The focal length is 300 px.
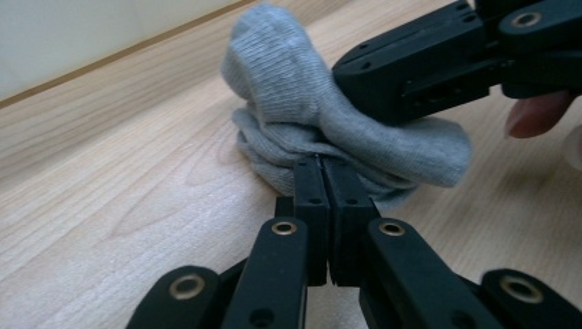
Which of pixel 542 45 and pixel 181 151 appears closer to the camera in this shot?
pixel 542 45

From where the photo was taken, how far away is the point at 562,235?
0.394 ft

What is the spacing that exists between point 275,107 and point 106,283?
0.079 metres

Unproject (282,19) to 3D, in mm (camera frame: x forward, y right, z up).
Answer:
(90, -3, 44)

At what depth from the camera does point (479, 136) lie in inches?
5.75

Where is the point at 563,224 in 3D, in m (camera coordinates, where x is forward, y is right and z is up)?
(0.123, 0.113, -0.025)

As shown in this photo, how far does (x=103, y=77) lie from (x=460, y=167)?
0.159 metres

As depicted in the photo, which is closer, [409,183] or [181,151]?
[409,183]

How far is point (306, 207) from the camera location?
71 millimetres

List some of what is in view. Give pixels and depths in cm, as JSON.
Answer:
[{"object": "grey sock", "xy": [330, 130], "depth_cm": 9.2}]

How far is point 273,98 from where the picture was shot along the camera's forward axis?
0.303ft

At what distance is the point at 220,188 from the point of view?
4.65 inches

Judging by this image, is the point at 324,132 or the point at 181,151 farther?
the point at 181,151

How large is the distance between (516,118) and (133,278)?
0.136 metres

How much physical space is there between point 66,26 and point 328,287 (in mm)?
149

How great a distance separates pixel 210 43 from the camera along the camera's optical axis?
0.167 metres

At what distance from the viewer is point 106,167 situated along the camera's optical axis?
0.119 metres

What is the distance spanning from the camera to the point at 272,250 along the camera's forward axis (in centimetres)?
5.9
